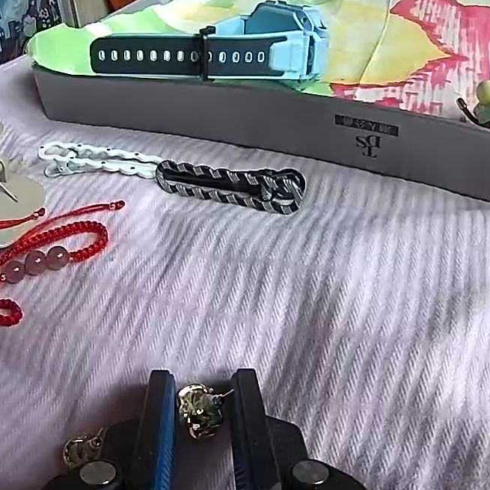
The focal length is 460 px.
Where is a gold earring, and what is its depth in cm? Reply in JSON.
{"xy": [200, 412], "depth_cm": 11.2}
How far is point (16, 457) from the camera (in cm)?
10.9
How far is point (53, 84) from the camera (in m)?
0.217
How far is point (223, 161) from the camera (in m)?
0.181
